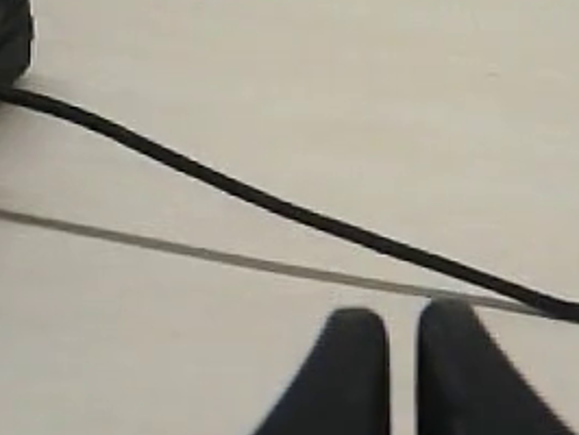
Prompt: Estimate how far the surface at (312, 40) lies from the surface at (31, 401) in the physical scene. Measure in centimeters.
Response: 29.0

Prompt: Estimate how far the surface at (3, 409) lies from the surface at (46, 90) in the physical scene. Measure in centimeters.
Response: 20.6

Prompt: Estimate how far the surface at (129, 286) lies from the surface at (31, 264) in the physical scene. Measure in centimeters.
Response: 4.0

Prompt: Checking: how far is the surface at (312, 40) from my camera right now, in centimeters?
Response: 59.2

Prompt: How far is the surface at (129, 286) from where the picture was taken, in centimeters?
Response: 41.8

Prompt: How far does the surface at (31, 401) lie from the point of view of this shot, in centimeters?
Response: 37.0

